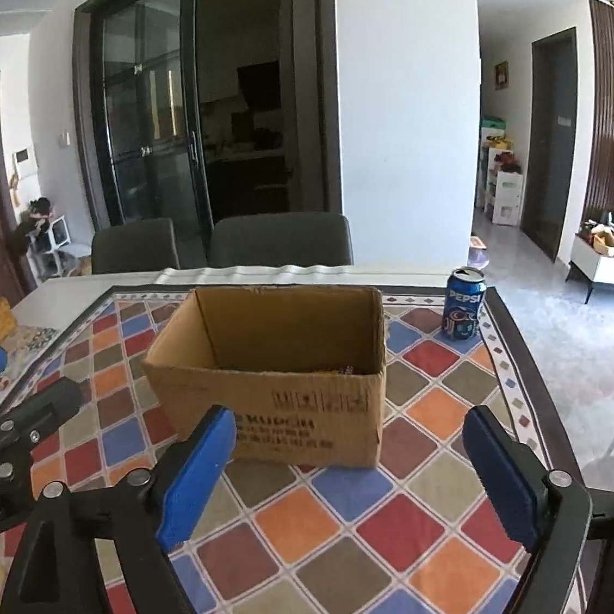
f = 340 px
the cardboard box at (x=267, y=353) camera distance	43.8 cm
the blue Pepsi can at (x=466, y=284) length estimate	11.6 cm
